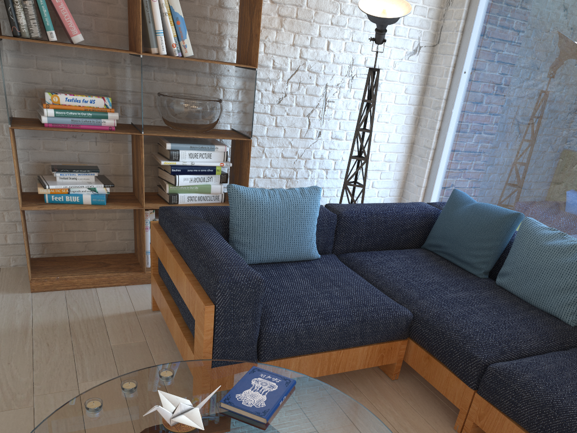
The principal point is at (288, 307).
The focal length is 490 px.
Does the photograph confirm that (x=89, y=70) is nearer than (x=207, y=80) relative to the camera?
Yes

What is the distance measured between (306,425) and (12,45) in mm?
2645

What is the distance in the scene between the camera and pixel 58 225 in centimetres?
318

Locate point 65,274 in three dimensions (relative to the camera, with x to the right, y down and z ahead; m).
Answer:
(-1.35, -0.21, 2.98)

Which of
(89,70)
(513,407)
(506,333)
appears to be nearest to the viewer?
(513,407)

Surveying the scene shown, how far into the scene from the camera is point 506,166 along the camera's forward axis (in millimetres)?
3371

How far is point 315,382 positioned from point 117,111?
230 centimetres

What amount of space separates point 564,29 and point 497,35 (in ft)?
1.69

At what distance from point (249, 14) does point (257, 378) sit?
231 cm

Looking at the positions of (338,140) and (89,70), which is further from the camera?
(338,140)

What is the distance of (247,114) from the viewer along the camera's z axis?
9.99 feet

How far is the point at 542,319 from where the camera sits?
2.34 metres

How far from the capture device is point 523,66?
3.18 m

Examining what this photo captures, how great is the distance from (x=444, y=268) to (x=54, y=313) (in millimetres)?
2215

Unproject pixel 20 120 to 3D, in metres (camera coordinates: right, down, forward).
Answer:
(-1.48, -1.03, 2.70)

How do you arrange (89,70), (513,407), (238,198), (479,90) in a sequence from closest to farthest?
(513,407) < (238,198) < (89,70) < (479,90)

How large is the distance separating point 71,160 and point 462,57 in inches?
110

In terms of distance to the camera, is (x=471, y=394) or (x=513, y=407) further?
(x=471, y=394)

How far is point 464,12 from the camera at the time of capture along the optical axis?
3.46 metres

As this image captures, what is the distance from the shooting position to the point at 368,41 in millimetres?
3500

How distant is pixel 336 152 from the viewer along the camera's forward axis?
3.79 m

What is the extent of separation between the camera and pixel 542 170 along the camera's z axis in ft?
10.3

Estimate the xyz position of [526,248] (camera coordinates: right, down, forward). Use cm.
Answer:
(122, -31, 252)
